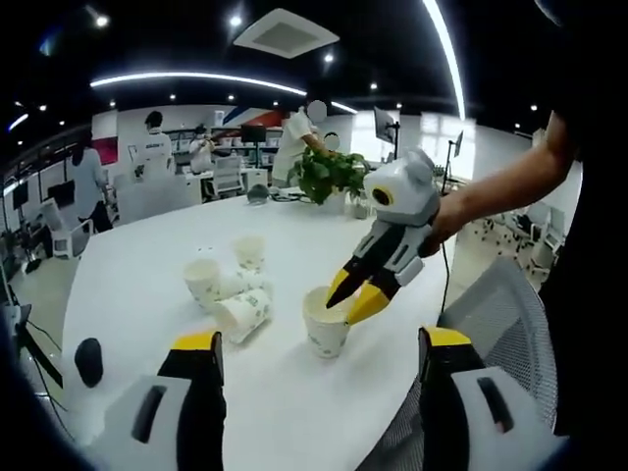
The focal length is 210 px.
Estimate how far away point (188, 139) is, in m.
4.059
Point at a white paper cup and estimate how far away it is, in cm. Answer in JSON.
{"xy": [327, 332], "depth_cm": 24.2}
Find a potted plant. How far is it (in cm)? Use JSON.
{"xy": [329, 173], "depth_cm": 82.7}
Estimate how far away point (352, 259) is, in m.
0.262
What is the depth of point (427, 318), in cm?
34.4
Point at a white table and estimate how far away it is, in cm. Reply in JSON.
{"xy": [147, 245], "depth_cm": 55.3}
